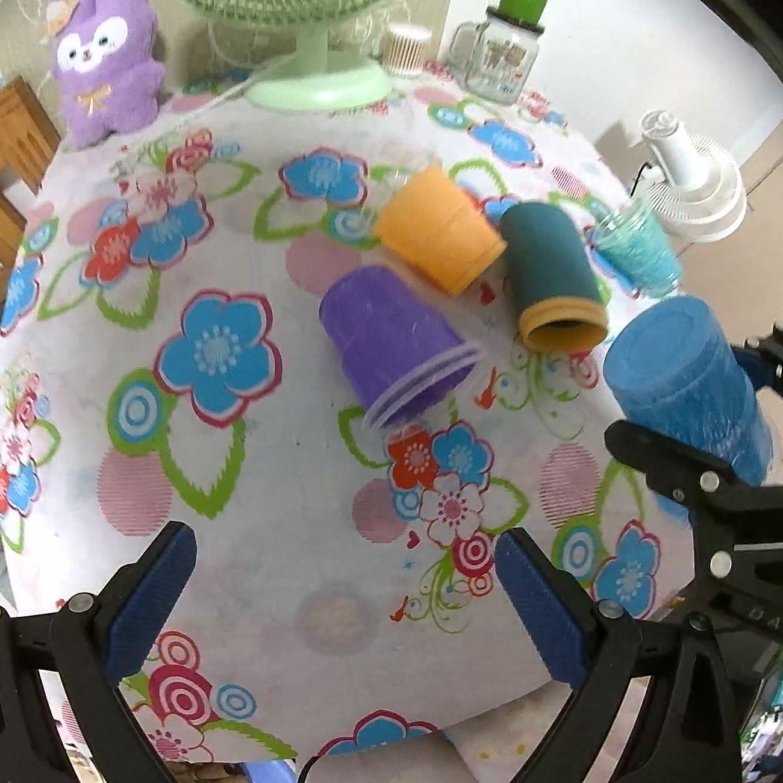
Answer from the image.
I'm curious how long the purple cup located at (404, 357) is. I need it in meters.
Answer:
0.091
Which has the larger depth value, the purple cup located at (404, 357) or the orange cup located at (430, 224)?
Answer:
orange cup
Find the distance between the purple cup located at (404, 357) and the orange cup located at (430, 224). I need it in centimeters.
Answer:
9.9
